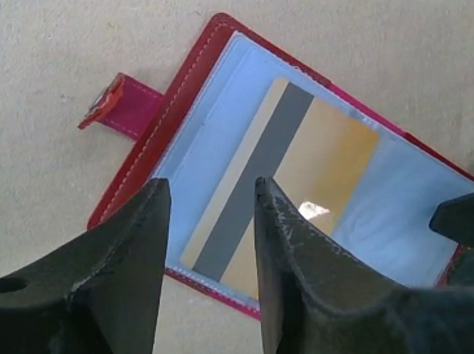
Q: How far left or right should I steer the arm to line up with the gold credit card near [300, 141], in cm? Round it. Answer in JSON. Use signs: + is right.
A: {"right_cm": 3}
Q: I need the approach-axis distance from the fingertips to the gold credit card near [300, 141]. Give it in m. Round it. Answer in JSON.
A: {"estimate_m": 0.05}
